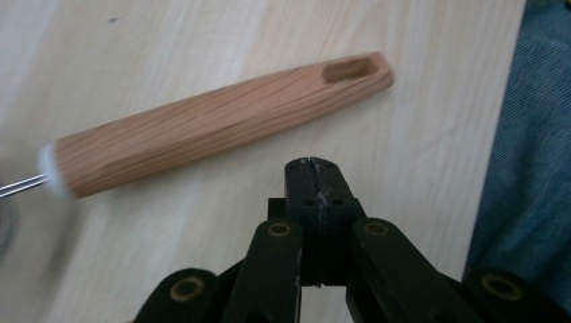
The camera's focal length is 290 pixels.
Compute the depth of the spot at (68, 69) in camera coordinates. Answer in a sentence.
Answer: It's about 11.9cm away.
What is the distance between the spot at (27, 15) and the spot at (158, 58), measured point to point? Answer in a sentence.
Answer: It comes to 5.6cm.
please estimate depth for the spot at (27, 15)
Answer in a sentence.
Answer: I'd estimate 12.0cm.
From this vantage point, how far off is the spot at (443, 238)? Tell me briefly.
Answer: Approximately 12.2cm.
